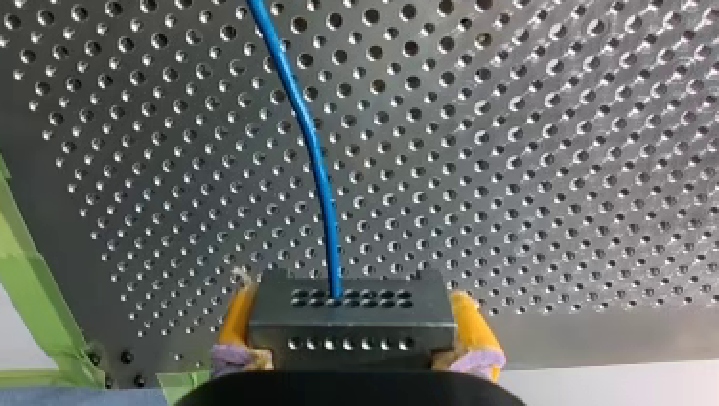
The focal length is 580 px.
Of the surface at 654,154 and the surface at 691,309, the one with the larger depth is the surface at 691,309.
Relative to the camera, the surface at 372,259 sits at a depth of 16.4in.
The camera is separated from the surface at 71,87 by 13.7in.
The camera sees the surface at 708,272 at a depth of 16.5in.
